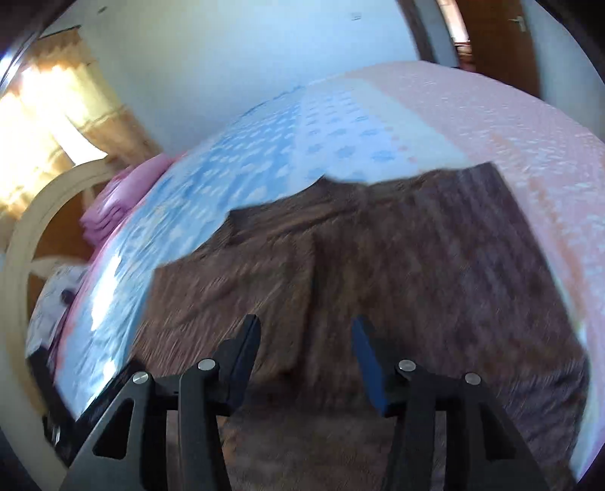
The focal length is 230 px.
Report the depth value at the point at (414, 148).
(A) 9.3 inches
(B) 5.7 inches
(C) 15.0 inches
(D) 24.4 inches
A
What's the camera depth reading for the point at (320, 195)?
(A) 16.2 inches
(B) 8.8 inches
(C) 4.8 inches
B
What's the distance from my viewpoint to the point at (183, 213)?
(A) 16.7 inches
(B) 36.0 inches
A
Which of these two is further from the camera: the point at (333, 411), the point at (343, 237)?
(A) the point at (343, 237)
(B) the point at (333, 411)
A
